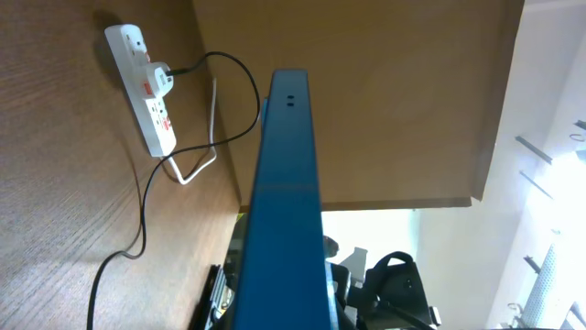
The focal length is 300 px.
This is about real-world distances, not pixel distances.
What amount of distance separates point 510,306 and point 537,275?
2.164 feet

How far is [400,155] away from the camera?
0.910 meters

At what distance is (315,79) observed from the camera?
32.18 inches

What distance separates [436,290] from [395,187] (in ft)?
9.392

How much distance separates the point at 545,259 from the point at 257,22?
295.0 cm

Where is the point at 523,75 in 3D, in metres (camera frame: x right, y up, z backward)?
(1.658, 0.650, -2.123)

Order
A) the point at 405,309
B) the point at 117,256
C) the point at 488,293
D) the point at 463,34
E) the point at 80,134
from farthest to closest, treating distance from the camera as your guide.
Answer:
1. the point at 488,293
2. the point at 463,34
3. the point at 117,256
4. the point at 80,134
5. the point at 405,309

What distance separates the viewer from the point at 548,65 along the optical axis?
2068mm

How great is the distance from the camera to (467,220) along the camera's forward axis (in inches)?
108.98

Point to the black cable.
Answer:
[144,230]

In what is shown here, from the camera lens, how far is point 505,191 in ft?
8.486

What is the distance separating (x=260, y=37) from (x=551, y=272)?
2926mm

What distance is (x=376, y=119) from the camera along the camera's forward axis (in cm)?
85.9

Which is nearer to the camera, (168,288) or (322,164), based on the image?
(168,288)

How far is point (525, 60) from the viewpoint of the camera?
2.069 metres

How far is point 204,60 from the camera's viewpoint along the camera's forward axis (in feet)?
2.618

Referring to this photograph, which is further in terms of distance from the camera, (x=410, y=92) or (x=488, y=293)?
(x=488, y=293)

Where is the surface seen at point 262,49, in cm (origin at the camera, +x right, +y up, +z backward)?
(-8.4, 30.9, -79.4)
